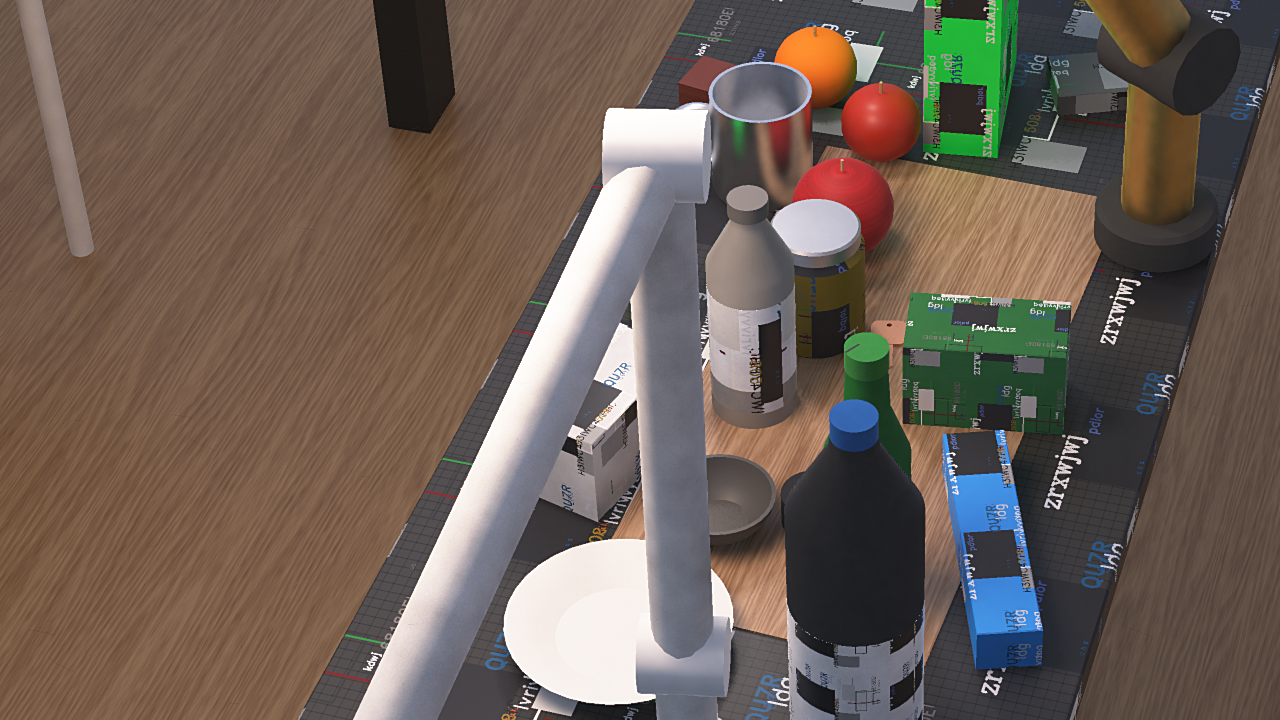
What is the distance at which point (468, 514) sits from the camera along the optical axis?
1.678m

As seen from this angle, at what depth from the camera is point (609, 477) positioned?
7.476ft

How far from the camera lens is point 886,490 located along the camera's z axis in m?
1.916

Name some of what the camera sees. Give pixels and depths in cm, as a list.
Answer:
- key (890, 333): 242.7 cm
- mug (760, 129): 249.9 cm

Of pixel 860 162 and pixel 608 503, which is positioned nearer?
pixel 608 503

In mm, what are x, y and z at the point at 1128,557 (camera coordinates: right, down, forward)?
(508, 205, 3259)

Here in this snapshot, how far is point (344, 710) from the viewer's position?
7.094 ft

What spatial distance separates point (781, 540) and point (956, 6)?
1.641 feet

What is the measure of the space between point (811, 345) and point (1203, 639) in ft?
3.057

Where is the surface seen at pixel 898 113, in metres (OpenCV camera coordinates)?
(0.211, -0.201, 2.557)

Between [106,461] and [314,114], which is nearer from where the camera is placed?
[106,461]

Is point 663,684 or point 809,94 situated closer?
point 663,684

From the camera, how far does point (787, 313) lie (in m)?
2.299

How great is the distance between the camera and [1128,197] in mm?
2461

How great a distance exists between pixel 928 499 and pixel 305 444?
130.3 centimetres

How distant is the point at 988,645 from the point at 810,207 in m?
0.409

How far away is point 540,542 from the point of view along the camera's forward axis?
2.278 meters

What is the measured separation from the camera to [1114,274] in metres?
2.474
